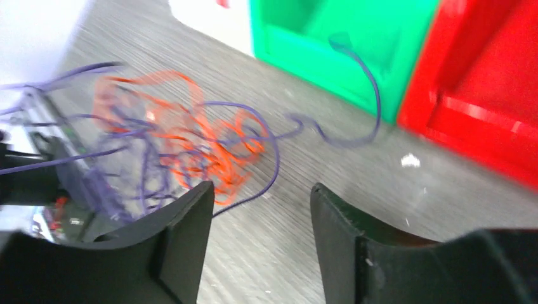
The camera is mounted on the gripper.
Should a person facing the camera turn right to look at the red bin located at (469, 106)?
no

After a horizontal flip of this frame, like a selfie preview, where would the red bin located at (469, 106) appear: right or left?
left

